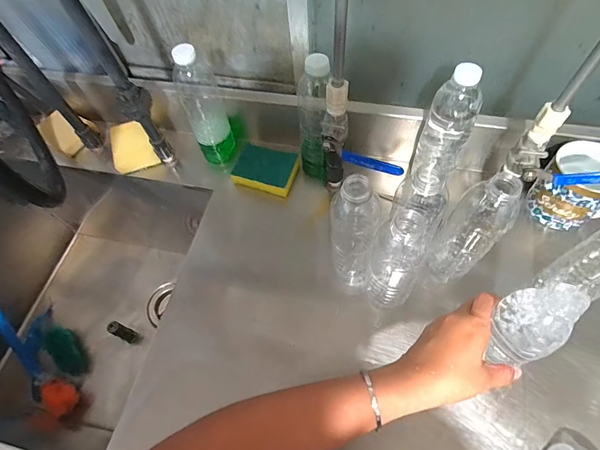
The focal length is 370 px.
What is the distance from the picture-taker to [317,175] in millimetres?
625

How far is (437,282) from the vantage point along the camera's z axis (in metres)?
0.57

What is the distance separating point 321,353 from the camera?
507 millimetres

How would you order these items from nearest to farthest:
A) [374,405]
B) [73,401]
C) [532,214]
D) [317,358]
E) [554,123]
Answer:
[374,405] → [554,123] → [317,358] → [532,214] → [73,401]

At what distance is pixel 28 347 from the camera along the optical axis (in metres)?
0.91

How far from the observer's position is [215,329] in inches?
20.47

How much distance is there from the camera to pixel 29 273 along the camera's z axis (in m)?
1.03

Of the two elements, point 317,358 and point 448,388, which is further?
point 317,358

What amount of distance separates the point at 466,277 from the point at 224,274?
36.1cm

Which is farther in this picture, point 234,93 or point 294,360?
point 234,93

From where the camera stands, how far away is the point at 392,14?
552 mm

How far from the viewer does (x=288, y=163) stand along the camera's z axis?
621 millimetres

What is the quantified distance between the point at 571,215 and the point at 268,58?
0.56 m

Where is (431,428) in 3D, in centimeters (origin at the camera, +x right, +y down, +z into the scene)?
(16.1, 25.0, 45.3)

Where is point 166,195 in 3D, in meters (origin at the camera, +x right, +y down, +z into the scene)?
(-0.401, -0.087, 1.109)

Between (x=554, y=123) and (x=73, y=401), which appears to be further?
(x=73, y=401)

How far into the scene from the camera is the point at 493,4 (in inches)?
20.14

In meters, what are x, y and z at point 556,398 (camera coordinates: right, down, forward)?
(0.316, 0.213, 0.454)

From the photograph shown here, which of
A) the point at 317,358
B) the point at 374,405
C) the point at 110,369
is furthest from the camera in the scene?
the point at 110,369

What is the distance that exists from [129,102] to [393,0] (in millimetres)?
417

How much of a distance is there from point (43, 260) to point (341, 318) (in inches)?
36.97

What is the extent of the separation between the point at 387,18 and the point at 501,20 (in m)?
0.16

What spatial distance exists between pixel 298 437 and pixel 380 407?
77 millimetres
